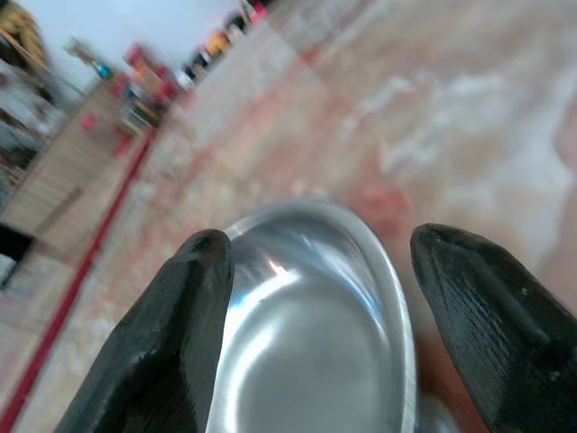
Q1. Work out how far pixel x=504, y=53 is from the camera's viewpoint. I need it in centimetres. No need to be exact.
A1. Roughly 20cm.

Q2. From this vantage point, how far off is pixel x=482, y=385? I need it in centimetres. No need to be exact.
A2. The depth is 7cm.

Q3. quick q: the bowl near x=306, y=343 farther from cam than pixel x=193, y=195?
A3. No

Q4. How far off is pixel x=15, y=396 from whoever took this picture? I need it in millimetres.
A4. That's 501mm.

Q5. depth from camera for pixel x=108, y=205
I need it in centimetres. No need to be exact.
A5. About 83cm.

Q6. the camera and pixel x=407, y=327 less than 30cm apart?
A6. Yes

